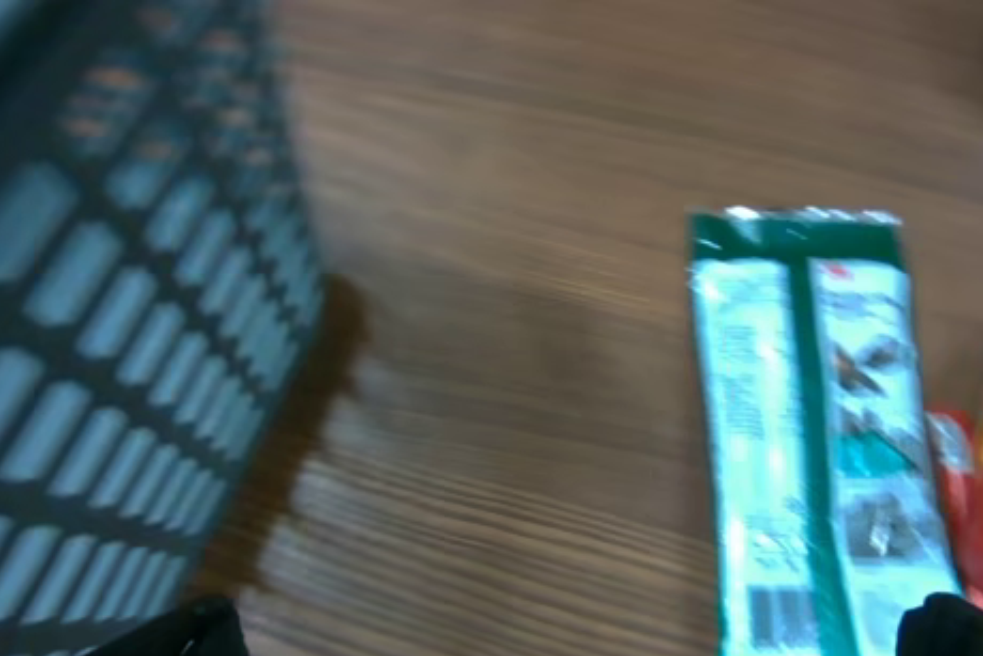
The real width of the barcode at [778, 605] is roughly 3.2 centimetres.
